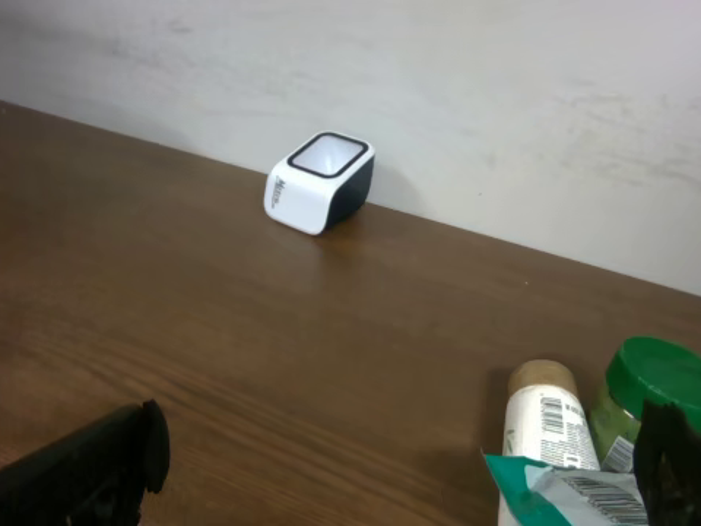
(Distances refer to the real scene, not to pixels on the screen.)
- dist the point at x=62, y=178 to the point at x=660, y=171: 27.6 inches.
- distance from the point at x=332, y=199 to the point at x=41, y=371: 12.0 inches.
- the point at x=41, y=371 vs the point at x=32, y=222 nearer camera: The point at x=41, y=371.
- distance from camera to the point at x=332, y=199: 20.8 inches.
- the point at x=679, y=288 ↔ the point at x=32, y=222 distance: 28.5 inches.
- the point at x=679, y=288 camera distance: 21.4 inches.
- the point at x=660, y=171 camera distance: 19.7 inches.
